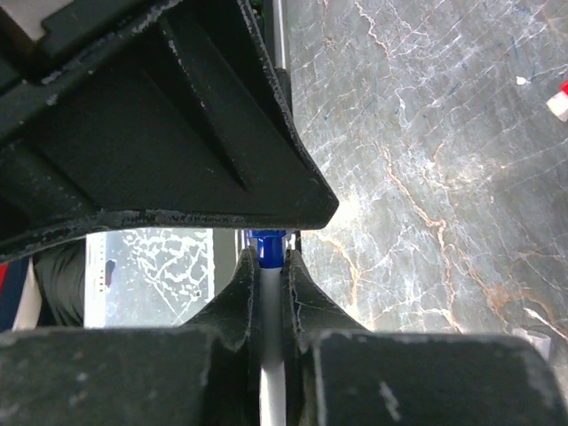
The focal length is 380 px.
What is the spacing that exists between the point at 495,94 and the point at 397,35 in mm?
78

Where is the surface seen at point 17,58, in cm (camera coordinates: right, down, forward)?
(-4.3, -2.5, 6.1)

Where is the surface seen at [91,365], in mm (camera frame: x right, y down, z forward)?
(-16, 13, 32)

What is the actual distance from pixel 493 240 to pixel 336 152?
0.120 meters

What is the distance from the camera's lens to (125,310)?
549 mm

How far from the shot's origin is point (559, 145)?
17.2 centimetres

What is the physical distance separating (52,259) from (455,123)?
3.155 ft

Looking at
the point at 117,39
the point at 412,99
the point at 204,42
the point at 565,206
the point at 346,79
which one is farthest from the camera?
the point at 346,79

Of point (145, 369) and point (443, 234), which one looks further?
point (443, 234)

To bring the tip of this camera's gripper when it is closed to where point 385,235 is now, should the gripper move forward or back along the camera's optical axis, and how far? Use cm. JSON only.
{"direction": "forward", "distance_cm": 8.7}

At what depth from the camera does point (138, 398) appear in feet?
0.100

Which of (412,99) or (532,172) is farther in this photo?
(412,99)

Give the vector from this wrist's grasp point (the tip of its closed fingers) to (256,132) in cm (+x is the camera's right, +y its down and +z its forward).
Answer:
(-0.4, -3.9, -4.4)

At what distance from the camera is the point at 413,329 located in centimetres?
21.9

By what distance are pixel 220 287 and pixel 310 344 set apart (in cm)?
34.1

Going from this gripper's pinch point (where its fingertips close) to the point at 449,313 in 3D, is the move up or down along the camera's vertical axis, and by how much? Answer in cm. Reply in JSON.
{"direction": "down", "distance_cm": 3.6}

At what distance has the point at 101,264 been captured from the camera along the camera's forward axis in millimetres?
647

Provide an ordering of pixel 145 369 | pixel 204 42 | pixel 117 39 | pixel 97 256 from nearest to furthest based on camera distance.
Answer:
pixel 145 369 < pixel 117 39 < pixel 204 42 < pixel 97 256

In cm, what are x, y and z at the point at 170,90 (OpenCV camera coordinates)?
(-2.5, -2.6, 8.3)

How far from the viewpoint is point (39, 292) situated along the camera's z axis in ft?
3.026

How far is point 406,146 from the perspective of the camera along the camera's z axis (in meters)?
0.231

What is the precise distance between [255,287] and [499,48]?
18.1 cm

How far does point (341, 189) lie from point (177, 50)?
19.9 centimetres

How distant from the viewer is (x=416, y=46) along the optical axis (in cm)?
23.0

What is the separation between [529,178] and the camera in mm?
180

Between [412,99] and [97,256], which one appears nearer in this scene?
[412,99]

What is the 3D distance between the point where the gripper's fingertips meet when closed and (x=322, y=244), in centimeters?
13.1
